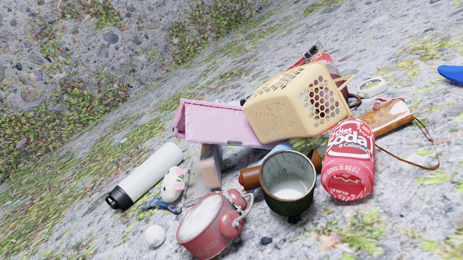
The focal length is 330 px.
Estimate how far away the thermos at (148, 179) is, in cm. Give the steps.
Edge pixels: (110, 206), (179, 147)
True span across the line of sight ≈ 25.2 cm
Span in the image = √((179 − 110)² + (206 − 147)²) = 91 px
Depth = focal length × true span / span in the image = 330 × 25.2 / 91 = 91.4 cm
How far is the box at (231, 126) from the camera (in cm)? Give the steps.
Edge pixels: (172, 128), (279, 141)
True span across the line of sight ≈ 23.2 cm
Span in the image = √((279 − 172)² + (141 − 128)²) = 108 px
Depth = focal length × true span / span in the image = 330 × 23.2 / 108 = 70.9 cm
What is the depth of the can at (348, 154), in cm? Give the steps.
Edge pixels: (349, 118), (346, 201)
True span across the line of sight ≈ 13.4 cm
Span in the image = √((349 − 346)² + (201 − 118)²) = 83 px
Depth = focal length × true span / span in the image = 330 × 13.4 / 83 = 53.3 cm
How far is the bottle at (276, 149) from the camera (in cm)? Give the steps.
Edge pixels: (292, 146), (250, 190)
True span across the line of sight ≈ 11.8 cm
Span in the image = √((292 − 250)² + (190 − 146)²) = 61 px
Depth = focal length × true span / span in the image = 330 × 11.8 / 61 = 63.8 cm
